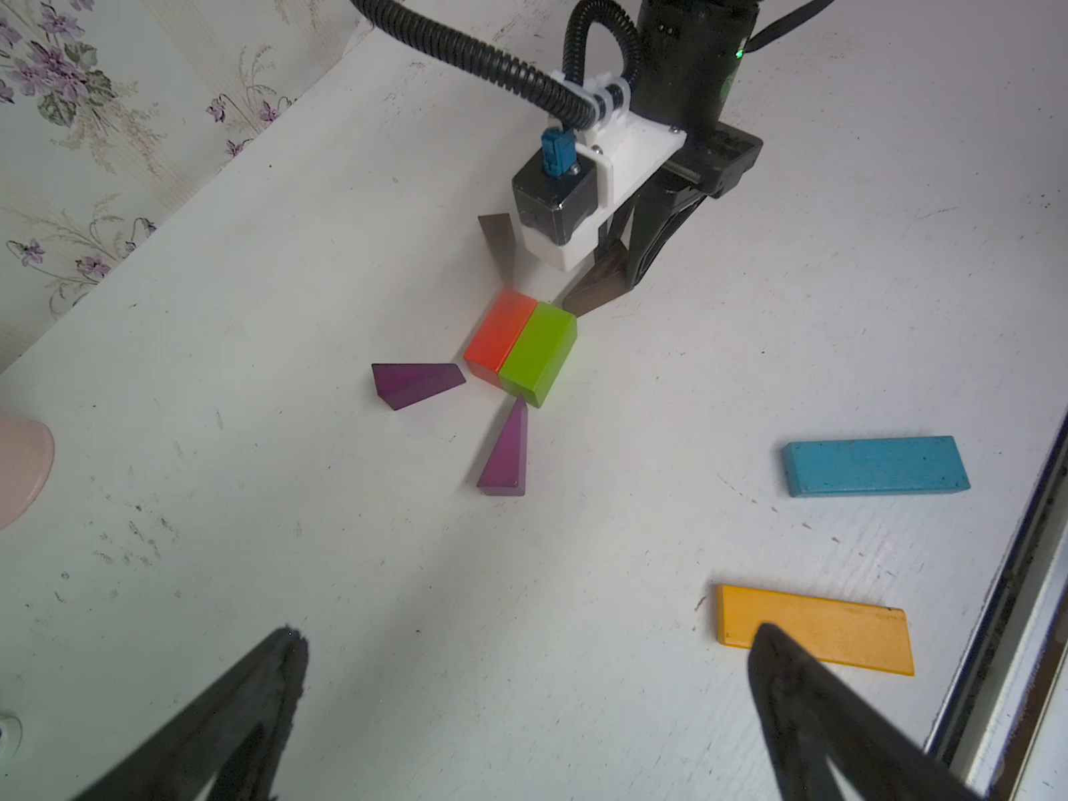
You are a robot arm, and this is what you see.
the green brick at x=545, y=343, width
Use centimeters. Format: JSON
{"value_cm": 3.4}
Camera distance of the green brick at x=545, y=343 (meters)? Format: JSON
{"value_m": 0.307}
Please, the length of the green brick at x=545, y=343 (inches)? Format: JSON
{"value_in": 2.5}
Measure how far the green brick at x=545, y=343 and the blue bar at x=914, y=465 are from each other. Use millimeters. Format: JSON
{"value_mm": 228}
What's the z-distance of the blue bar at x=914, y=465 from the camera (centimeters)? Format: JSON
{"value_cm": 25.9}
